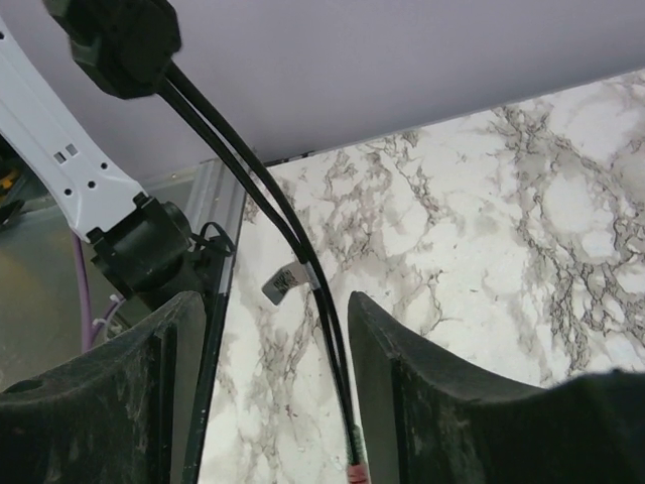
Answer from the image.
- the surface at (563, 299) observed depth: 36.3 cm
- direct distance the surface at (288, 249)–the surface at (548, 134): 31.8 cm
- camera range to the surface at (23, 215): 75.0 cm
